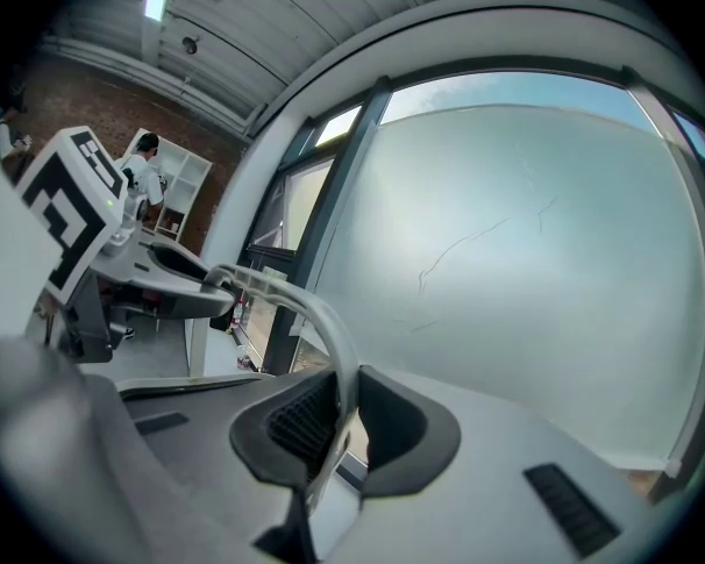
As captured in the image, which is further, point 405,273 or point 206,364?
point 206,364

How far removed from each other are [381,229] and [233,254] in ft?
4.120

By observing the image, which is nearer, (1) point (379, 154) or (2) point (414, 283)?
(2) point (414, 283)

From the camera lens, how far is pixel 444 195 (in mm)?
530

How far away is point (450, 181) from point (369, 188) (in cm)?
36.3

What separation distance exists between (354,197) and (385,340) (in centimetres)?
66.0

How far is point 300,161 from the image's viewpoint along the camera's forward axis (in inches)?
45.68

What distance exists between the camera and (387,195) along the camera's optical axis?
68.0cm

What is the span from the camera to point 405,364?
488 millimetres

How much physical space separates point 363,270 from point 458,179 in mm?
482

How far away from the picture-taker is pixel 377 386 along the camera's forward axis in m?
0.080

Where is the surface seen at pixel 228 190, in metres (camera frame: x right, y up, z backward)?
(-1.350, 1.001, -1.558)

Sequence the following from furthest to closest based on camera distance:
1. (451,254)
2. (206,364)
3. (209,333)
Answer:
(209,333), (206,364), (451,254)

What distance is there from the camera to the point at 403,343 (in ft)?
1.674

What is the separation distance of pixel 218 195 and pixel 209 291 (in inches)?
101.34

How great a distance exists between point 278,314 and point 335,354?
0.729m

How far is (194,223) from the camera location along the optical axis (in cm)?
168.2

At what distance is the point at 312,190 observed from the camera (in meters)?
1.149

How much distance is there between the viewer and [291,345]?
0.777 meters

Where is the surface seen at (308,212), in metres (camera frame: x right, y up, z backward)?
(-0.291, 0.465, -1.107)

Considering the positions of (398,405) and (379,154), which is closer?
(398,405)

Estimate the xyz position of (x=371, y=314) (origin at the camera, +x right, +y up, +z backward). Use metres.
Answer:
(0.067, -0.113, -0.601)

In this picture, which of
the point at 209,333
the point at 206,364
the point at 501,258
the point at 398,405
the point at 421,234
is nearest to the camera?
the point at 398,405
